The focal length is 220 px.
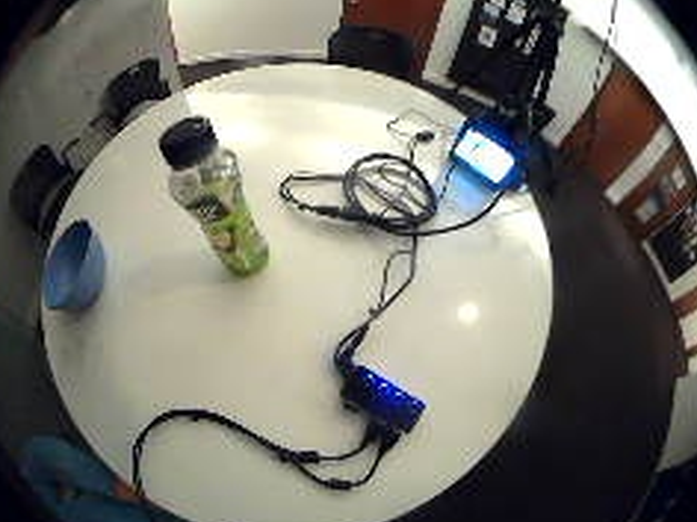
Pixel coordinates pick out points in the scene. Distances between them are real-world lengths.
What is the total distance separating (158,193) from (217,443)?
44.6 cm

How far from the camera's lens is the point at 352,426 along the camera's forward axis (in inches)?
7.94

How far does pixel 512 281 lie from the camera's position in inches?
11.49

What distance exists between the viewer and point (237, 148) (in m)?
0.400

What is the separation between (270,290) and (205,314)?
9.2cm

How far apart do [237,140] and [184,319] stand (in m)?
0.382

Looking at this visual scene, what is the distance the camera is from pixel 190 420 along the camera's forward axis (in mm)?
188

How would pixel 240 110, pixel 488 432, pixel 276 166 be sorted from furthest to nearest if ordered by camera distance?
pixel 240 110
pixel 276 166
pixel 488 432

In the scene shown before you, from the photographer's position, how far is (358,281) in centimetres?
28.2

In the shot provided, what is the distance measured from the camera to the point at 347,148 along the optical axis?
407 millimetres

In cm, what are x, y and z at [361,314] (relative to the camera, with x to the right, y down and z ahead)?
(1.6, 6.4, 26.2)

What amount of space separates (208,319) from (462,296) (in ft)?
1.093

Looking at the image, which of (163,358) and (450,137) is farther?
(450,137)

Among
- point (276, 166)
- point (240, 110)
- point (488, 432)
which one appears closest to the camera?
point (488, 432)

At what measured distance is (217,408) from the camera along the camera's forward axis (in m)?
0.198

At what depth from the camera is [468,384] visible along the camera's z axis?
0.223 metres

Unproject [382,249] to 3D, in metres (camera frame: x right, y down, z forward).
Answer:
(0.047, -0.017, 0.307)

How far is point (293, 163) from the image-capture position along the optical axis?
14.98 inches

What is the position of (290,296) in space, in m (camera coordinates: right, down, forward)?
(-0.071, 0.043, 0.268)

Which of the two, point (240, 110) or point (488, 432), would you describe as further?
point (240, 110)

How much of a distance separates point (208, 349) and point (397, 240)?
0.289 meters

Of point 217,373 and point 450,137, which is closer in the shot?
point 217,373

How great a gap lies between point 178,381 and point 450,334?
34.3 cm
